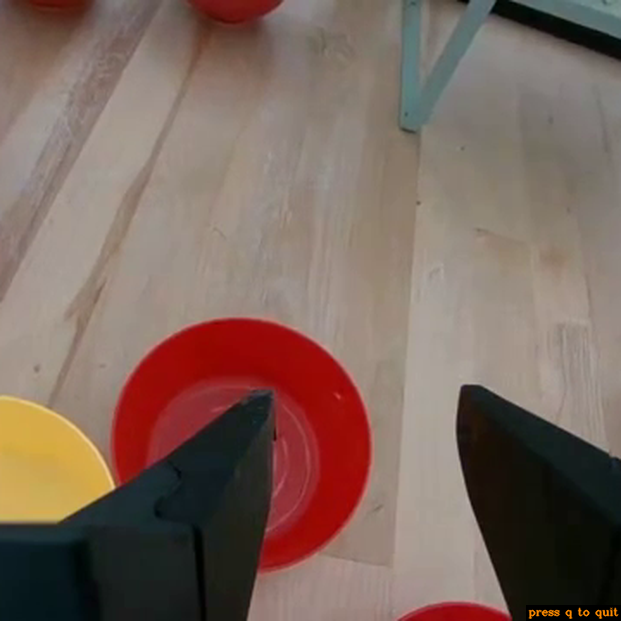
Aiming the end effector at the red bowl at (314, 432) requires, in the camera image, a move down.
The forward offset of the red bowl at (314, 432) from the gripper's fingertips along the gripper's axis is 0.161 m.
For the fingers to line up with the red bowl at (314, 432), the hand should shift 0.007 m left.
